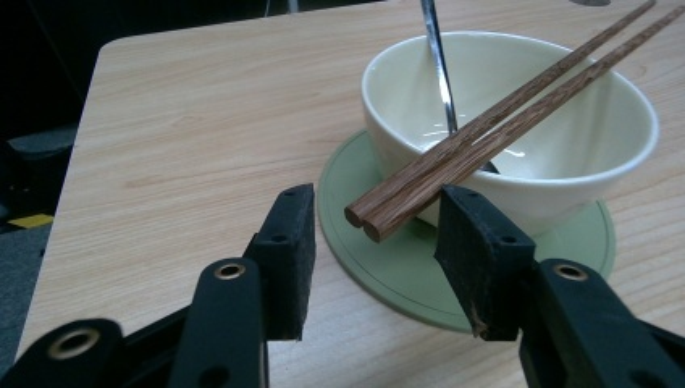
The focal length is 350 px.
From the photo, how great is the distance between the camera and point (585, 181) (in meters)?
0.115

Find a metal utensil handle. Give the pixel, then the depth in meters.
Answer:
(437, 55), 0.190 meters

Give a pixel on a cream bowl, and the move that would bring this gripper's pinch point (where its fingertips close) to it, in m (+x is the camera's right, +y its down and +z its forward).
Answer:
(567, 146), offset (0.108, -0.032, 0.068)

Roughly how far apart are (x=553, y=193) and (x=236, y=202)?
6.26 inches

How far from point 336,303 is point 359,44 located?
272 mm

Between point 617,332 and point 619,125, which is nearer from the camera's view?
point 617,332

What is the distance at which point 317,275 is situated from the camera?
0.562ft

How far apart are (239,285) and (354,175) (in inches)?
6.04

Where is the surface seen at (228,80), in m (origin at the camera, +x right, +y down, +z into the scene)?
(-0.098, -0.098, 0.301)

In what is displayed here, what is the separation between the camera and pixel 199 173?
0.221 m

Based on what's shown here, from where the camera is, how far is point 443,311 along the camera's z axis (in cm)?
15.4

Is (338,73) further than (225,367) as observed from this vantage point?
Yes

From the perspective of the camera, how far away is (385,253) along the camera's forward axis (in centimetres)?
17.6

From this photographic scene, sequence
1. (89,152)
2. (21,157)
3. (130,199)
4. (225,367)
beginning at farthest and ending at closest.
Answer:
1. (21,157)
2. (89,152)
3. (130,199)
4. (225,367)

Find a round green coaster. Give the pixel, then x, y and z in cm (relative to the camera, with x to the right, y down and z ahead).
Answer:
(388, 267), at (2.2, 3.5, 17.0)

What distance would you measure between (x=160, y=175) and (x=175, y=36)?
0.217 meters

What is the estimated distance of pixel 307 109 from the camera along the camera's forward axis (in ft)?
0.886

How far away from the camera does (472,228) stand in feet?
0.260

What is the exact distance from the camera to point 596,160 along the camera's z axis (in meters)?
0.161

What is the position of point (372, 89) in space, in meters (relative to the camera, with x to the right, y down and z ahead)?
(0.014, -0.051, 0.169)
